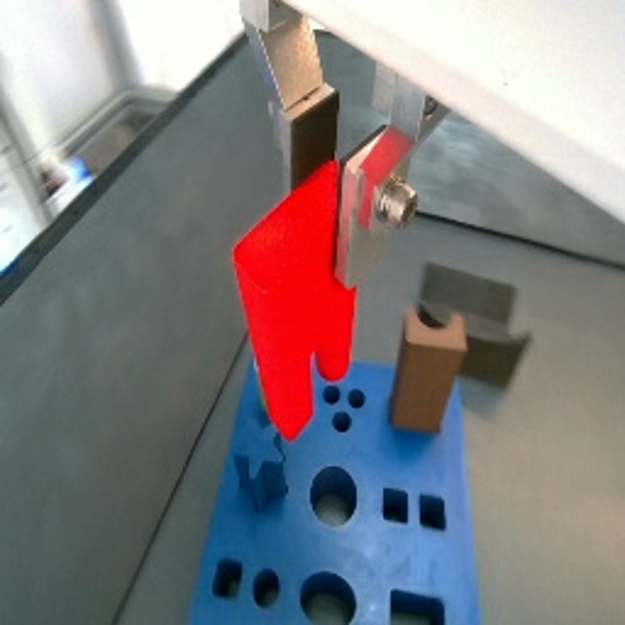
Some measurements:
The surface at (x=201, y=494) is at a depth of 40.6 centimeters.
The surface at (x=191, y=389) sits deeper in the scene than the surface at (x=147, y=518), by 6.0 centimeters.
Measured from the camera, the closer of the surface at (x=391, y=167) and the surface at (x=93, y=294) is the surface at (x=391, y=167).
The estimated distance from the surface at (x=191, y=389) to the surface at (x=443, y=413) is 27.3 centimeters.
